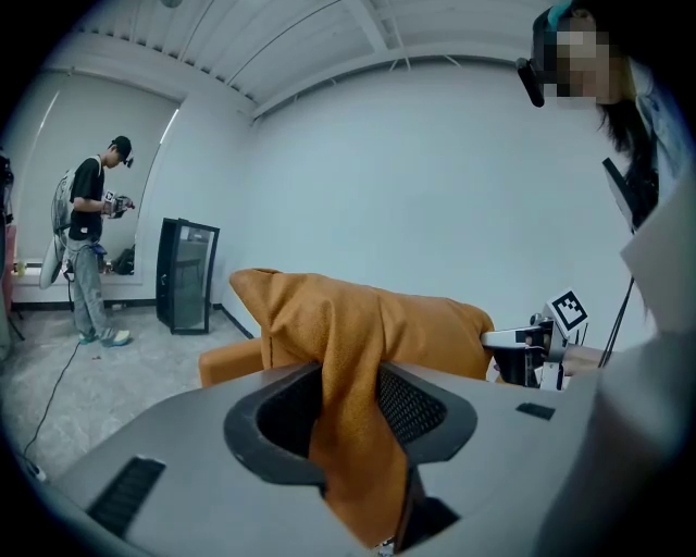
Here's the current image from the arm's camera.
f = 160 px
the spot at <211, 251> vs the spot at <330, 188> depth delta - 18.3 cm
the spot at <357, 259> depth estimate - 95.2 cm
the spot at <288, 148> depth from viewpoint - 128.5 cm
